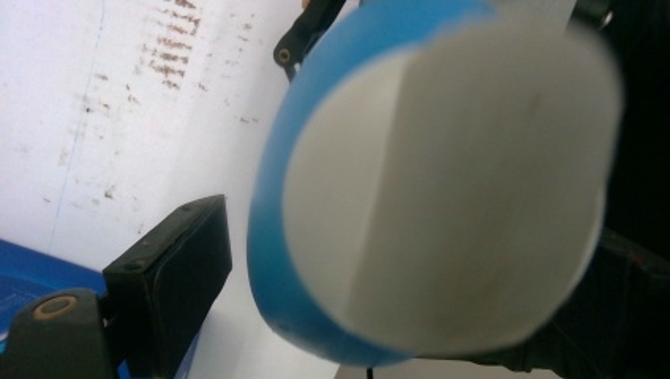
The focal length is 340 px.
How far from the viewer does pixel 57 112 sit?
299 mm

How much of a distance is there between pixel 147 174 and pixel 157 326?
0.919 ft

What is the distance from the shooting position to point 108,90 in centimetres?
29.5

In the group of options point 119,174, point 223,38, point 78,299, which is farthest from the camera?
point 119,174

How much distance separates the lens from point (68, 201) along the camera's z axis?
0.313m

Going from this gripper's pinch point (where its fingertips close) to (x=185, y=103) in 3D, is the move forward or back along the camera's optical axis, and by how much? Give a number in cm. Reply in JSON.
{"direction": "forward", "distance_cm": 18.2}

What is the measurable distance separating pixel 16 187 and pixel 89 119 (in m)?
0.096

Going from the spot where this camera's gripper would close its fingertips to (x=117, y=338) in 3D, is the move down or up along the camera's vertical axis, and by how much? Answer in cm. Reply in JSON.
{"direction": "down", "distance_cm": 2.1}

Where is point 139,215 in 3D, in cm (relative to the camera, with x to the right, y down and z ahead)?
(-18.0, 2.4, 31.4)

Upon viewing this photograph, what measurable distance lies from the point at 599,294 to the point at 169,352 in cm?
8.7

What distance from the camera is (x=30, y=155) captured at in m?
0.306

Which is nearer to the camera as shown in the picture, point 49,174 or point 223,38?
point 223,38

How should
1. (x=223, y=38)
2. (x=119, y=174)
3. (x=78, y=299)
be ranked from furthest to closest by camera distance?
(x=119, y=174), (x=223, y=38), (x=78, y=299)

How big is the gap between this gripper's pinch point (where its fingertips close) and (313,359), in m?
0.277

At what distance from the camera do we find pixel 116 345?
6.5 centimetres

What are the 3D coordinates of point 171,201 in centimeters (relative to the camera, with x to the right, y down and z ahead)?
(-14.9, 1.1, 31.1)

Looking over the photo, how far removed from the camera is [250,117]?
0.297 metres

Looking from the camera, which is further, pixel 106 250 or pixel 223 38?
pixel 106 250

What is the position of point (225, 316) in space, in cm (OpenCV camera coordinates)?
(-10.7, 12.3, 33.1)

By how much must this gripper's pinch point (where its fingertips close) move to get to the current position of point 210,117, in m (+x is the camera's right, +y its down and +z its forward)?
(-0.118, -0.070, 0.184)

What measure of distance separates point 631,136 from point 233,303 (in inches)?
15.02

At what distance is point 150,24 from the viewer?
285 mm

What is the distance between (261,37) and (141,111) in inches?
4.86

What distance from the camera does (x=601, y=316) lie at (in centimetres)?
6.7

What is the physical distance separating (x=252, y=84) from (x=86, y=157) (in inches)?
6.48

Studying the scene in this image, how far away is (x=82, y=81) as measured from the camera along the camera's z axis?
0.966 ft

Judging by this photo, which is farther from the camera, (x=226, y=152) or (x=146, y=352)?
(x=226, y=152)
